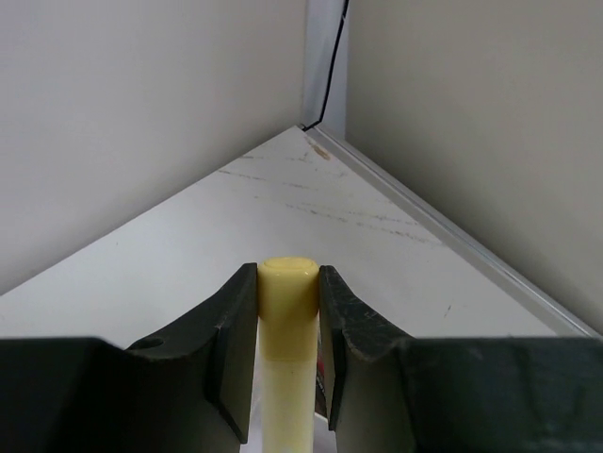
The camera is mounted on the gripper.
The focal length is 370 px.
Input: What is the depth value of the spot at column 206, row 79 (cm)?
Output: 37.3
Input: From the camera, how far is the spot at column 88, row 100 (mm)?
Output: 301
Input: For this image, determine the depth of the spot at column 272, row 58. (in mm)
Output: 421
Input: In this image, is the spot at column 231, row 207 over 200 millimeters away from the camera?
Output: Yes.
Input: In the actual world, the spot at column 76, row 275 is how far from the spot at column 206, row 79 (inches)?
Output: 9.0
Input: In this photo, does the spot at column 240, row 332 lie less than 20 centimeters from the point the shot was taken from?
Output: Yes.
